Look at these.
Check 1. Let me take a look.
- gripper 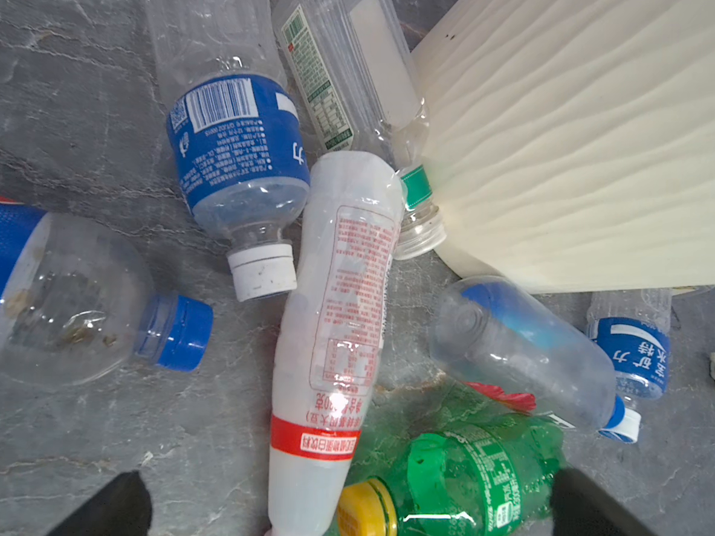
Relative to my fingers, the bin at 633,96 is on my right.
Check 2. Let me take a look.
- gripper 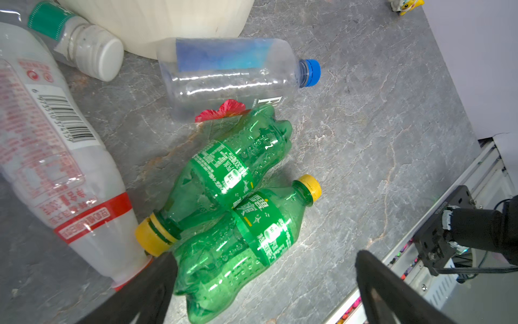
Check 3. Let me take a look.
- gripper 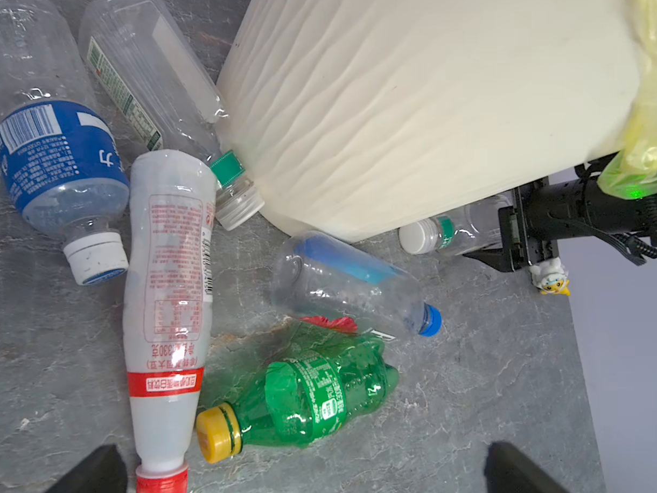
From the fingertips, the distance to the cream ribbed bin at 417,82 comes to 0.165 m.
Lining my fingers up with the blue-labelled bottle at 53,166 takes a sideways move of 0.128 m to the left.
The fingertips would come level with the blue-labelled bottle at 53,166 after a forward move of 0.135 m.
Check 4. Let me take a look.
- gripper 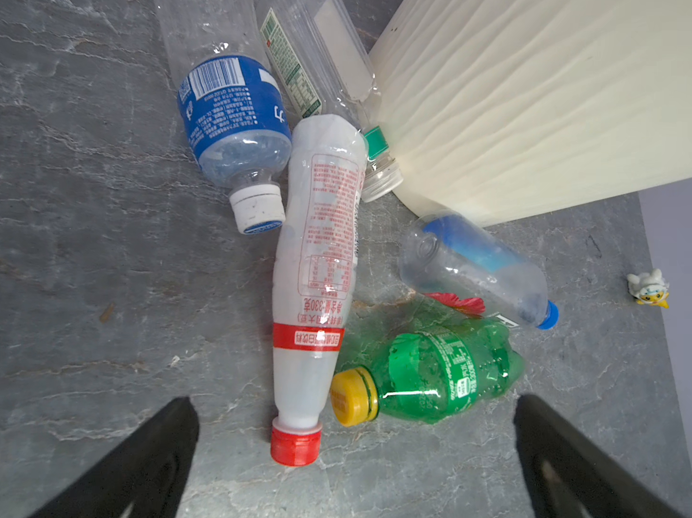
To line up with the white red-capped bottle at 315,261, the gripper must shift left.
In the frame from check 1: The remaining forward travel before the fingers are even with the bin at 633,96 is 0.115 m.
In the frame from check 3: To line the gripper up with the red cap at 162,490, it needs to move 0.079 m to the left.
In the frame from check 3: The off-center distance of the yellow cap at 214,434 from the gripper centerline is 0.050 m to the left.
